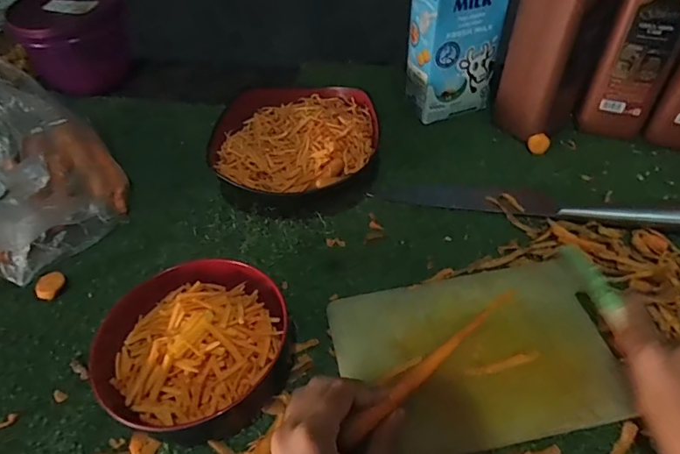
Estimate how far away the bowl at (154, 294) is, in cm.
38.4
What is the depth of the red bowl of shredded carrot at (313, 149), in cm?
54.9
